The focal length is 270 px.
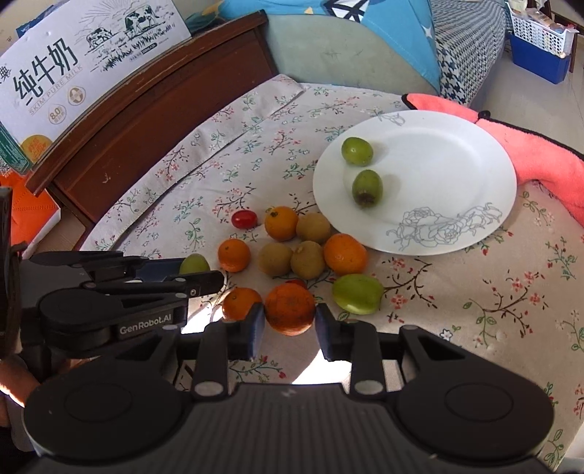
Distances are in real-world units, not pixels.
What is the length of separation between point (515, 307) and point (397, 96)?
13.50 inches

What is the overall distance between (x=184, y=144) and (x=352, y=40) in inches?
12.37

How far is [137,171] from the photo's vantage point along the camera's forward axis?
369 mm

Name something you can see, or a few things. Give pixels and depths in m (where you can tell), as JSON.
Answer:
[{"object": "pink towel", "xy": [548, 157]}, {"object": "orange", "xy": [289, 308], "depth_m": 0.133}, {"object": "white plate", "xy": [456, 153], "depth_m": 0.230}]

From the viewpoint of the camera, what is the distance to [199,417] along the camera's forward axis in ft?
0.150

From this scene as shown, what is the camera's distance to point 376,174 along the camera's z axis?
0.760 feet

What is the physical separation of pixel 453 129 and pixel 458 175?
71 mm

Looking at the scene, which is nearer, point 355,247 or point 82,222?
point 355,247

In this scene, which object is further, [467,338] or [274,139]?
[274,139]

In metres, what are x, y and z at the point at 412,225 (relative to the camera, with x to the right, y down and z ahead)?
(0.102, -0.016, 0.206)

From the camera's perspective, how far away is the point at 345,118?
0.351 meters

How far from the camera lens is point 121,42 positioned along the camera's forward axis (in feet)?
0.920

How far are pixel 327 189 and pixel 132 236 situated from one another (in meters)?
0.287

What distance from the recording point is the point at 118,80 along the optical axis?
0.310 metres

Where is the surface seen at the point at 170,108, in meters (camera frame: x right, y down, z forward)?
(-0.186, -0.218, 0.362)

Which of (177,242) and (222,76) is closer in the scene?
(177,242)

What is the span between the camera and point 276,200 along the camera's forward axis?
0.285 meters

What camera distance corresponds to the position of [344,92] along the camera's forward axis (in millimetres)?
396
